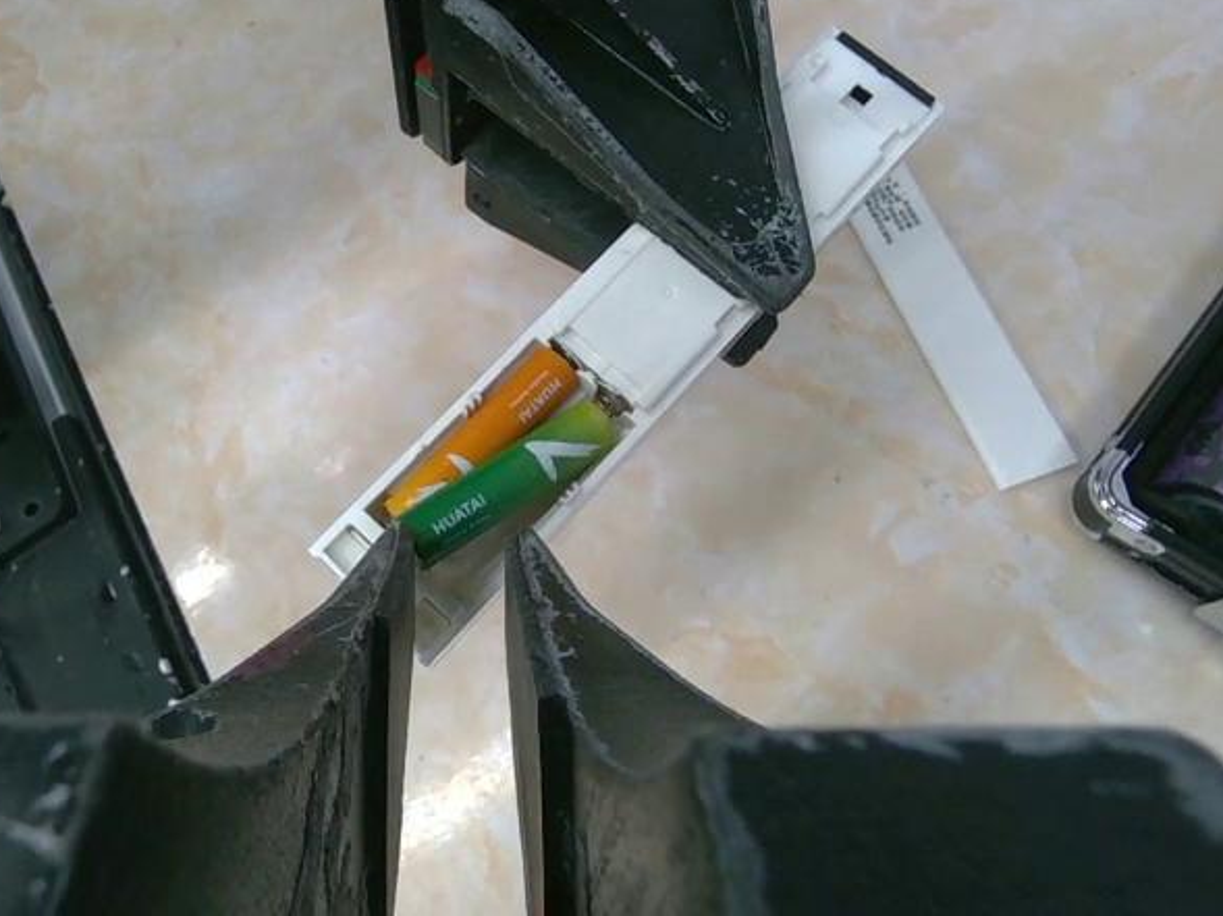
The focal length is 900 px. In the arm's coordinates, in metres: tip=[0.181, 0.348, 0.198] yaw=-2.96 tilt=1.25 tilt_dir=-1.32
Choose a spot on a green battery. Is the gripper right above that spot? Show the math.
Green battery: pixel (540, 464)
Spot straight below the gripper: (468, 556)
Offset right in the image ≈ 0.013 m
Offset up in the image ≈ 0.016 m
Image right, in the arm's axes = (cos(yaw), sin(yaw)) = (cos(-2.96), sin(-2.96)) = (-0.984, -0.181)
Image up, in the arm's axes = (-sin(yaw), cos(yaw)) = (0.181, -0.984)
Move = offset right × image right + offset up × image up = 0.013 × (-0.984, -0.181) + 0.016 × (0.181, -0.984) = (-0.010, -0.018) m
Goal = tip + move = (0.181, 0.348) + (-0.010, -0.018) = (0.171, 0.330) m
Length of the move = √((-0.010)² + (-0.018)²) = 0.021 m
Lined up (within 0.02 m)? 0.021 ≥ 0.02, so no
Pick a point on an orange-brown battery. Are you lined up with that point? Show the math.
Orange-brown battery: pixel (524, 401)
Spot straight below the gripper: (468, 556)
Offset right in the image ≈ 0.010 m
Offset up in the image ≈ 0.028 m
Image right, in the arm's axes = (cos(yaw), sin(yaw)) = (cos(-2.96), sin(-2.96)) = (-0.984, -0.181)
Image up, in the arm's axes = (-sin(yaw), cos(yaw)) = (0.181, -0.984)
Move = offset right × image right + offset up × image up = 0.010 × (-0.984, -0.181) + 0.028 × (0.181, -0.984) = (-0.005, -0.029) m
Goal = tip + move = (0.181, 0.348) + (-0.005, -0.029) = (0.176, 0.319) m
Length of the move = √((-0.005)² + (-0.029)²) = 0.029 m
Lined up (within 0.02 m)? 0.029 ≥ 0.02, so no
